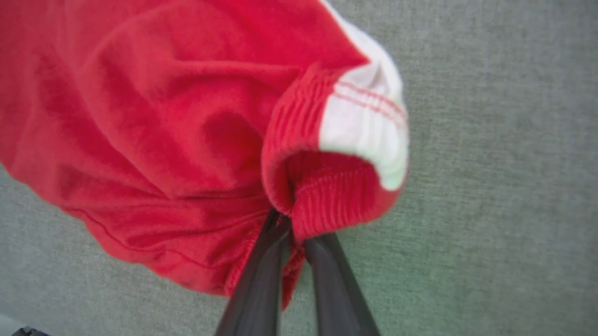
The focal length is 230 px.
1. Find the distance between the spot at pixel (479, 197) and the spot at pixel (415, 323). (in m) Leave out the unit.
0.060
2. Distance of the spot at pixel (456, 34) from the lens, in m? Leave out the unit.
0.095
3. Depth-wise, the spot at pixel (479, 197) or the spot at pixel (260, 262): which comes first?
spot at pixel (260, 262)
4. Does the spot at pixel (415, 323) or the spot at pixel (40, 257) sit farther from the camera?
spot at pixel (40, 257)
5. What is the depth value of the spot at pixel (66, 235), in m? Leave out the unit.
0.120
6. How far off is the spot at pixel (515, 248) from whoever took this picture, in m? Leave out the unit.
0.091
